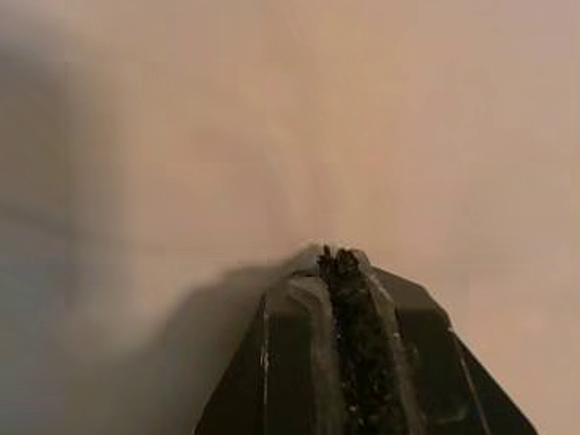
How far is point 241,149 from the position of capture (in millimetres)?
95

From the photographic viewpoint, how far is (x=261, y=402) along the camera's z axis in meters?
0.066

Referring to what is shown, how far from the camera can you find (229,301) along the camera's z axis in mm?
94

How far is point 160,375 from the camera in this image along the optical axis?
89 mm

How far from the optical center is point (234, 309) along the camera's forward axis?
0.094 m

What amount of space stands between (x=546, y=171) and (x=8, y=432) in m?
0.099

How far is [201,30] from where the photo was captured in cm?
9.3

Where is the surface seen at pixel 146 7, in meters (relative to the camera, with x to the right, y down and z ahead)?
(-0.021, -0.030, 0.090)

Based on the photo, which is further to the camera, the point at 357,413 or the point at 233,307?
the point at 233,307

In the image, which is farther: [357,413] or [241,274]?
[241,274]

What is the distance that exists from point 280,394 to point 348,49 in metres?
0.058

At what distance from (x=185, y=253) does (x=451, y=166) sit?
4.8 cm

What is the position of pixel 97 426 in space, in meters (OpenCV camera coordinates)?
(-0.027, 0.029, 0.086)

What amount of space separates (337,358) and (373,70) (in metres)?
0.052

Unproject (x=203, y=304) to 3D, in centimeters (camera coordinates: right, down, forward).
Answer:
(-1.3, 1.3, 9.2)

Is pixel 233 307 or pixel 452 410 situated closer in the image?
pixel 452 410

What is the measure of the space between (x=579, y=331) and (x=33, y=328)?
9.5 cm

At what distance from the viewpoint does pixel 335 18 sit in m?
0.101

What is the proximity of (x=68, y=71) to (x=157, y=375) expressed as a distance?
0.144 feet

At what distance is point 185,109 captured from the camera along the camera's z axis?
0.301ft

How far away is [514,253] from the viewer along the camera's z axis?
11.3 cm
